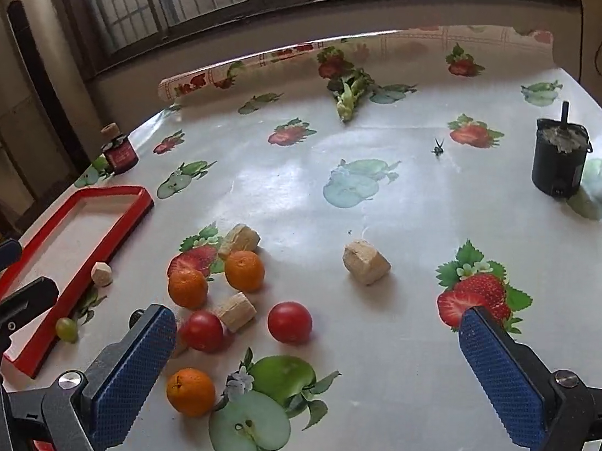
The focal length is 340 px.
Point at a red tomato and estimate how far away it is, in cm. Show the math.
Pixel: (291, 323)
Edge pixels: (268, 319), (312, 325)
Apparent span = sqrt((312 - 268)^2 + (325 - 319)^2) = 44 px
Physical span: about 3.2 cm
Distance = focal length * physical span / apparent span = 340 * 3.2 / 44 = 24.7 cm
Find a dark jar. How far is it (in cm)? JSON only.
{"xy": [120, 155], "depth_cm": 54.2}
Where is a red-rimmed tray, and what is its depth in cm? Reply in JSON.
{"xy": [110, 211], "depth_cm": 44.9}
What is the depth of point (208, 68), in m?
0.659
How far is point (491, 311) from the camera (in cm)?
21.5
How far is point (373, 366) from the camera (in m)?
0.209
